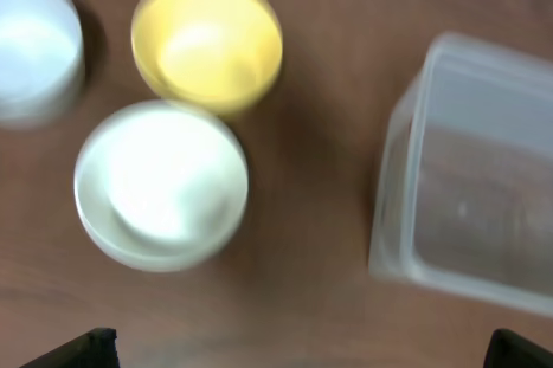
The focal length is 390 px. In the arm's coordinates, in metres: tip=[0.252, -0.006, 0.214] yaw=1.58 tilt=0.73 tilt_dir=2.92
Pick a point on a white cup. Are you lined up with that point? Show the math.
White cup: at (160, 185)
Where the gripper would land, going straight down: (239, 323)
Offset right in the image ≈ -0.070 m
Offset up in the image ≈ 0.111 m
Image right, in the arm's axes = (cos(yaw), sin(yaw)) = (cos(1.58), sin(1.58)) = (-0.009, 1.000)
Image up, in the arm's axes = (-sin(yaw), cos(yaw)) = (-1.000, -0.009)
Move = offset right * image right + offset up * image up = -0.070 * (-0.009, 1.000) + 0.111 * (-1.000, -0.009) = (-0.110, -0.071) m
Target = tip + move = (0.252, -0.006) + (-0.110, -0.071) = (0.142, -0.077) m
Length of the move = sqrt((-0.110)^2 + (-0.071)^2) = 0.131 m
Lined up (within 0.02 m)? 0.131 >= 0.02, so no
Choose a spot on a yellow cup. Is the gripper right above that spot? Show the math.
Yellow cup: at (207, 42)
Where the gripper would land, going straight down: (239, 323)
Offset right in the image ≈ -0.041 m
Offset up in the image ≈ 0.252 m
Image right, in the arm's axes = (cos(yaw), sin(yaw)) = (cos(1.58), sin(1.58)) = (-0.009, 1.000)
Image up, in the arm's axes = (-sin(yaw), cos(yaw)) = (-1.000, -0.009)
Move = offset right * image right + offset up * image up = -0.041 * (-0.009, 1.000) + 0.252 * (-1.000, -0.009) = (-0.252, -0.043) m
Target = tip + move = (0.252, -0.006) + (-0.252, -0.043) = (0.000, -0.049) m
Length of the move = sqrt((-0.252)^2 + (-0.043)^2) = 0.256 m
Lined up (within 0.02 m)? 0.256 >= 0.02, so no
